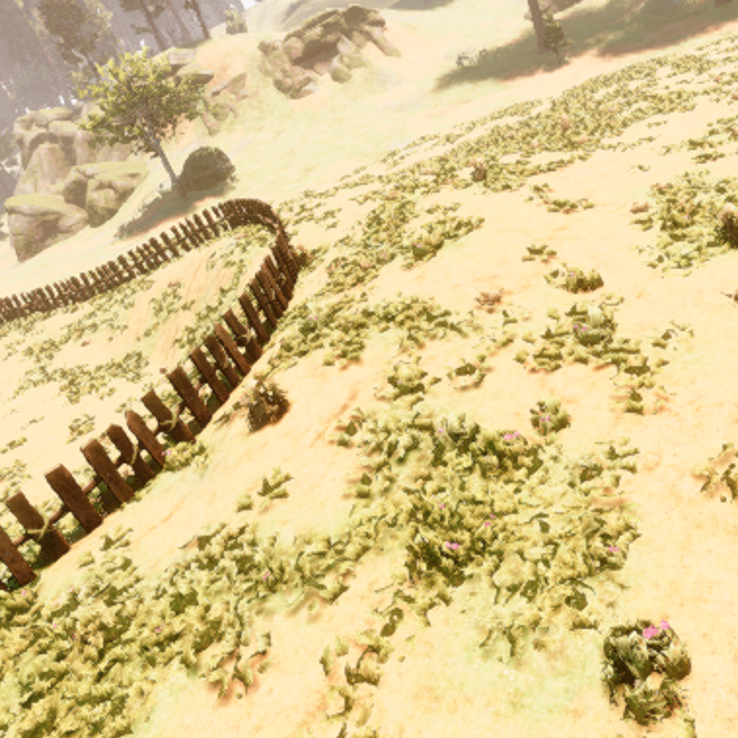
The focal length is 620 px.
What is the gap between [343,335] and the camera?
1177cm

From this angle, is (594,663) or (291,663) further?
(291,663)

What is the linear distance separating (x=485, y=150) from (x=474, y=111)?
1249 cm

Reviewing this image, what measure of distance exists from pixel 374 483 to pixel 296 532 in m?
1.16

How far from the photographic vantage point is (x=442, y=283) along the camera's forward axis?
12.1 m

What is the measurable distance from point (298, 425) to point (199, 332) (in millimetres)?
12112

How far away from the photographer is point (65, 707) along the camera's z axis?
764 cm

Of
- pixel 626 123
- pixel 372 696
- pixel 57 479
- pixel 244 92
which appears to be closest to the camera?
pixel 372 696

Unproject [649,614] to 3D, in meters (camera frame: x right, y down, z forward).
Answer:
(2.55, 2.18, 5.75)

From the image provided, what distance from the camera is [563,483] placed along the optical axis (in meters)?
7.54

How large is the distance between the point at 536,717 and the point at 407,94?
48.6 metres

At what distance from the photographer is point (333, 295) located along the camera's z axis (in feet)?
46.6

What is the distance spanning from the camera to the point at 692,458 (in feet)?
22.9

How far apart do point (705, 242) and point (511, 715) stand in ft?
30.8

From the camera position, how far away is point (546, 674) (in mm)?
5750

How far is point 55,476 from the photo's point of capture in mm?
10471

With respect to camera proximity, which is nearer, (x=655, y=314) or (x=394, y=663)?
(x=394, y=663)

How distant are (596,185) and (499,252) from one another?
5.14 m

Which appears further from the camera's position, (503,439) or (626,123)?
(626,123)

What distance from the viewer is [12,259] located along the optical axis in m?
60.2

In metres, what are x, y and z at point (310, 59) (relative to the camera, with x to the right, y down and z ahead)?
(-5.39, -28.98, 55.49)

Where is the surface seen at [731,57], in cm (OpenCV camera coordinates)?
(1707, -1464, 2611)

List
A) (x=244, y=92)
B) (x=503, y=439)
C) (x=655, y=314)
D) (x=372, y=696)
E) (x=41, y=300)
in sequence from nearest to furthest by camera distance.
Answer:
(x=372, y=696), (x=503, y=439), (x=655, y=314), (x=41, y=300), (x=244, y=92)
